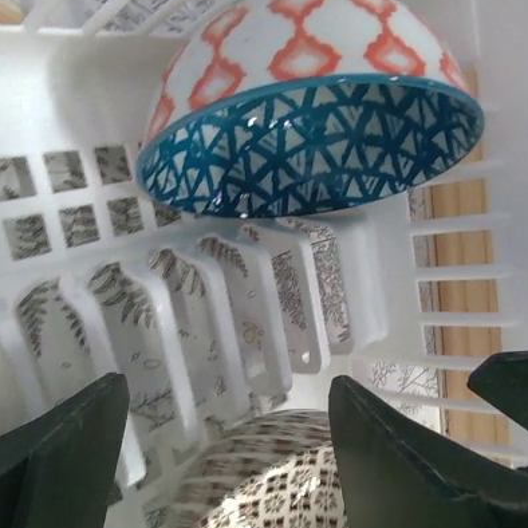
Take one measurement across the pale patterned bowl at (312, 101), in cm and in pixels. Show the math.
True span ≈ 9.5 cm
Edges: (153, 103), (477, 103)
Apparent span = 477 - 153 = 324 px
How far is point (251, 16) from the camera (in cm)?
14.1
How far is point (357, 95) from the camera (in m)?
0.214
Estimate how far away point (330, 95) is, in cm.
21.8
